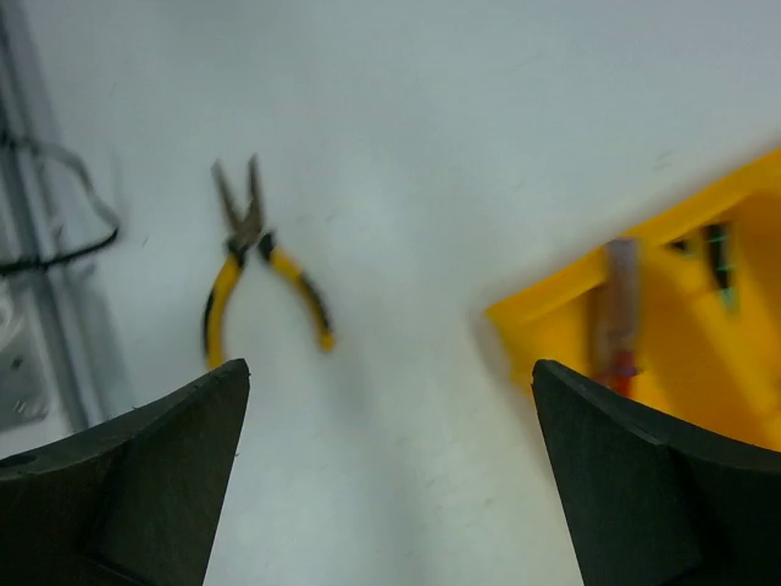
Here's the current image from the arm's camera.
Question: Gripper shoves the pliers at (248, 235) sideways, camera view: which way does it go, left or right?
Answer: Left.

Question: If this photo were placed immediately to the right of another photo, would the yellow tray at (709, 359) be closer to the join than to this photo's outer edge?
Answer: No.

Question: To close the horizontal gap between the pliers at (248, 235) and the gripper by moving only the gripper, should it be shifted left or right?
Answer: Left.

